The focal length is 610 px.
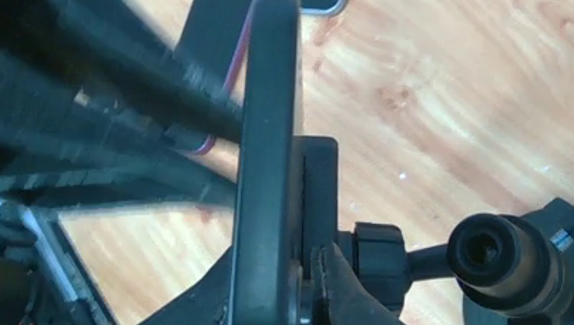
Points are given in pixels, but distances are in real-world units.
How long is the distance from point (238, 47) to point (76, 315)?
257 mm

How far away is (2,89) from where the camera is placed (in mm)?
140

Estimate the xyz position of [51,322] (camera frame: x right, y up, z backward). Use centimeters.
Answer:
(-19.7, -13.5, -51.9)

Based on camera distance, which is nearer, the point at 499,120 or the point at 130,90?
the point at 130,90

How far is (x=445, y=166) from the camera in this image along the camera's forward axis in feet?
1.26

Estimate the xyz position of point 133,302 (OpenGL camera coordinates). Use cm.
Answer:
(-12.2, -11.2, -49.1)

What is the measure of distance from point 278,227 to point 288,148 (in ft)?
0.04

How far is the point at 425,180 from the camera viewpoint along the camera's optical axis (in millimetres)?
389

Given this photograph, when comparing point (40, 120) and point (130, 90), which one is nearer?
point (40, 120)

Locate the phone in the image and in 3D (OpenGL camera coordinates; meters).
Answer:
[265,148], at (-0.003, 0.002, -0.097)

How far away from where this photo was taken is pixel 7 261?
0.52 meters

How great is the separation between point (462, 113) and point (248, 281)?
327 mm

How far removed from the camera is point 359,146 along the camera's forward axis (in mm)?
423

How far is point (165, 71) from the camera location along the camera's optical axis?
0.17 m

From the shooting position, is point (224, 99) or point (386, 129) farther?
point (386, 129)

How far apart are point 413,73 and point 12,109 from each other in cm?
31.8

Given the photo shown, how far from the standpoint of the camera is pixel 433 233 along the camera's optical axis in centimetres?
37.6

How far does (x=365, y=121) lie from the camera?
427 mm
